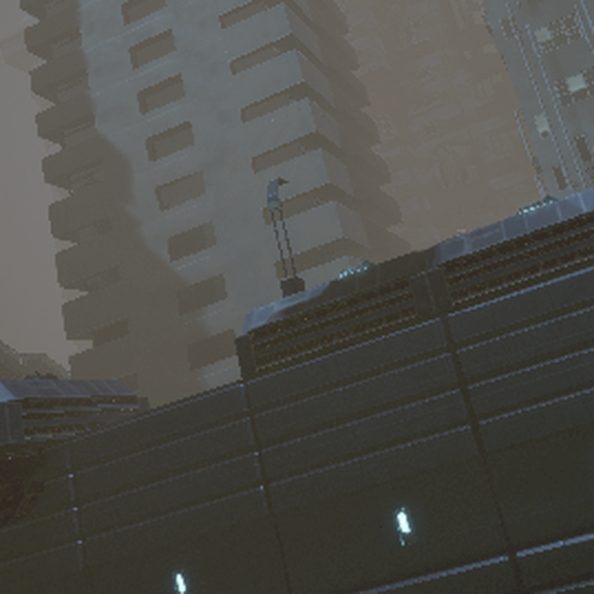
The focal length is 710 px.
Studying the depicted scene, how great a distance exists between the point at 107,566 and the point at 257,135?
23159 mm

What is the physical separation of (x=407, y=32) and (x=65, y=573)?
61.7 metres

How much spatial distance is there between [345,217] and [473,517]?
70.6 feet

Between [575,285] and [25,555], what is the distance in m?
17.9

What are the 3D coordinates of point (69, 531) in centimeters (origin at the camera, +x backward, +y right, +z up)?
(-2278, -617, -658)

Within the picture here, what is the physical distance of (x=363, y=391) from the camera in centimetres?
1902

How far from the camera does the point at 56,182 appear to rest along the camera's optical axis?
148 ft

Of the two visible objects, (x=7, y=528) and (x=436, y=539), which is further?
(x=7, y=528)

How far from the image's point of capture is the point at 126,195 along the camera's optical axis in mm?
41959

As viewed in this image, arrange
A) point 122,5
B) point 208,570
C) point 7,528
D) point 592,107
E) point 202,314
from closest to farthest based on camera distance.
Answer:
point 208,570 < point 7,528 < point 592,107 < point 202,314 < point 122,5

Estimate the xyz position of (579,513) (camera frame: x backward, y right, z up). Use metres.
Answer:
(-16.34, 6.79, -5.16)

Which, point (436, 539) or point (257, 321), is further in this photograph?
point (257, 321)

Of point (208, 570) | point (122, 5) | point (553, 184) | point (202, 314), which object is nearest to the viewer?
point (208, 570)

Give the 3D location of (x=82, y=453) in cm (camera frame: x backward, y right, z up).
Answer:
(-2292, -592, -445)

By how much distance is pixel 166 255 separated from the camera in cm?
4042

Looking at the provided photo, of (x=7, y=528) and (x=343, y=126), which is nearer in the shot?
(x=7, y=528)

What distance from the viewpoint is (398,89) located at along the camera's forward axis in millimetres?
70753

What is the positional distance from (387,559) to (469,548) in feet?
7.11

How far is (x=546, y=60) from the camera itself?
31.6 m

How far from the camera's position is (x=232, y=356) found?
37.9 metres

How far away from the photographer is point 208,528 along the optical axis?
67.9 ft

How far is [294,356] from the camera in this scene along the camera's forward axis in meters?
20.4

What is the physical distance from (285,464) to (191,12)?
101ft
